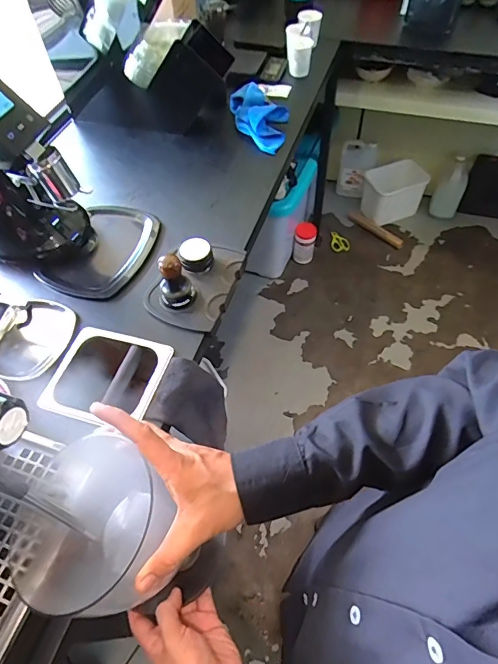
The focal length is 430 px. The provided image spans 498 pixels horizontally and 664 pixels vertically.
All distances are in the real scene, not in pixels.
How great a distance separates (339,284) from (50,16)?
149.0 cm

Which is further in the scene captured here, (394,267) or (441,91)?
(394,267)

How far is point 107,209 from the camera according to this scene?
912 mm

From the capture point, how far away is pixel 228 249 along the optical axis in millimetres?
859

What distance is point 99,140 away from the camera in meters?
1.095

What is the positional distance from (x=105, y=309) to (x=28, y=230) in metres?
0.232

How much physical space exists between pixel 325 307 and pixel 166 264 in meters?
1.367

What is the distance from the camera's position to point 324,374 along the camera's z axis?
1771 mm

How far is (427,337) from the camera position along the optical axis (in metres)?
1.880

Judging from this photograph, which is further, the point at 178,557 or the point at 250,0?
the point at 250,0

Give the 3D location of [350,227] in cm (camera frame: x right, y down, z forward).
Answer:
(54.7, -55.9, 229.5)

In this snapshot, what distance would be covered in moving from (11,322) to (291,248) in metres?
1.431

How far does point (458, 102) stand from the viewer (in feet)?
5.034

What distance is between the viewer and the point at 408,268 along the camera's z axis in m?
2.116

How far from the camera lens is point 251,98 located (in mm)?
1060

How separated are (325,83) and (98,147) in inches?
33.27

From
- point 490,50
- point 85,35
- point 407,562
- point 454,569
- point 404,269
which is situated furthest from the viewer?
point 404,269

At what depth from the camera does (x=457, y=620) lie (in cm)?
21.9

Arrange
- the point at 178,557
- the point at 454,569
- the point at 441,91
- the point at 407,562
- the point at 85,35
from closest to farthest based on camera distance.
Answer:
1. the point at 454,569
2. the point at 407,562
3. the point at 178,557
4. the point at 85,35
5. the point at 441,91

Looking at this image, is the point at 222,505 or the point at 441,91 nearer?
the point at 222,505

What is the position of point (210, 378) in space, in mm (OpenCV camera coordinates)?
(-68, 82, 749)

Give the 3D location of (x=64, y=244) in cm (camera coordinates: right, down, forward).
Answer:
(-37.6, -17.9, 87.1)

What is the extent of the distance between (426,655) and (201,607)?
12.88 inches
